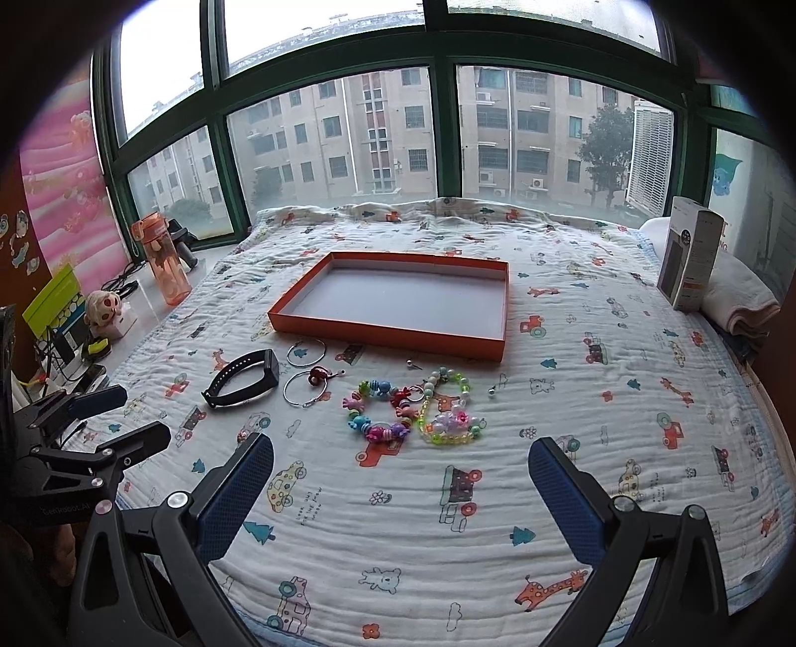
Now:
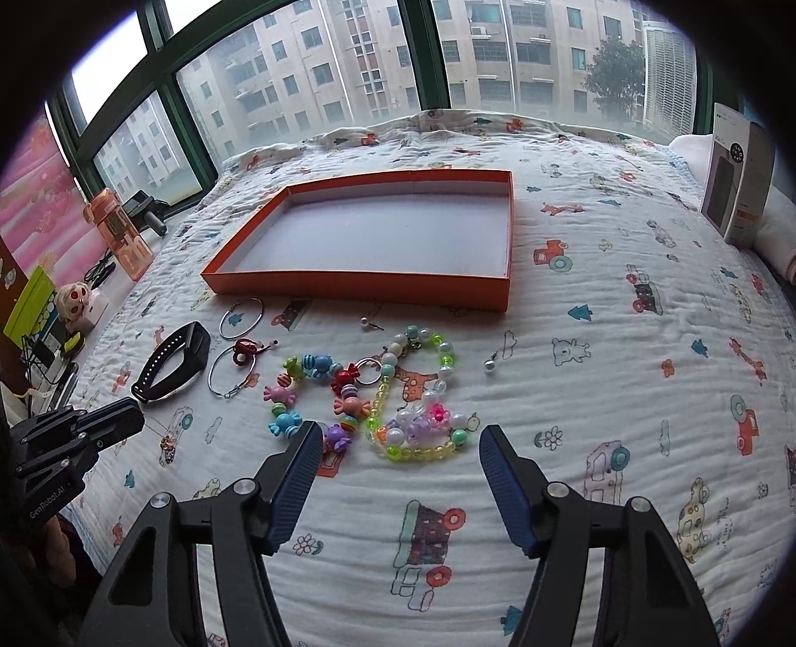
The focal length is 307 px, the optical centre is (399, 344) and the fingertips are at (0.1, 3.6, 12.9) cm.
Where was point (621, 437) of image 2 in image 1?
[573, 434]
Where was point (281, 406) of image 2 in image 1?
[356, 412]
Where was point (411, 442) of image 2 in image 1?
[447, 432]
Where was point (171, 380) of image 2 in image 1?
[245, 392]
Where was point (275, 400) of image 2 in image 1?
[350, 408]
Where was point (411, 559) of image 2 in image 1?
[451, 499]
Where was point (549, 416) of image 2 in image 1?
[528, 421]
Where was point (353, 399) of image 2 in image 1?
[409, 408]
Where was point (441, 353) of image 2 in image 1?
[461, 384]
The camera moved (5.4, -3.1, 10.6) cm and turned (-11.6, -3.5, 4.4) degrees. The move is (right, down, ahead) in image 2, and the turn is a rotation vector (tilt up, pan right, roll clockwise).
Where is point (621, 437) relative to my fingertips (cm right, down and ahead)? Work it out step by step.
In image 1: (573, 434)
Lens distortion: large, but it has little effect on this depth
Corrected for the turn = (573, 434) rotated by (11.6, 3.5, -4.4) degrees = (596, 357)
Parallax in y = 357 - 437 = -80 px
Pixels from centre = 357 - 344 = 13 px
Depth = (focal length · move down - pixels from centre · move ahead) / parallax = (307 · (-3.1) - 13 · 10.6) / (-80) = (-951.7 - 137.8) / (-80) = -1089.5 / (-80) = 13.6 cm
Right of the camera ≈ 12.8 cm
Down from the camera ≈ 5.4 cm
Offset = (right, down, depth) - fingertips = (12.8, 5.4, 13.6) - (0.1, 3.6, 12.9) = (12.7, 1.8, 0.7) cm
Would the fingertips close on that exact spot? no
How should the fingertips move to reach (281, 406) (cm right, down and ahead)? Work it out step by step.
In image 1: (356, 412)
Lens distortion: too large to triangulate
Depth ≈ 17.7 cm
Right of the camera ≈ -7.3 cm
Down from the camera ≈ 3.9 cm
Offset = (right, down, depth) - fingertips = (-7.3, 3.9, 17.7) - (0.1, 3.6, 12.9) = (-7.4, 0.3, 4.8) cm
Would the fingertips close on that exact spot? no
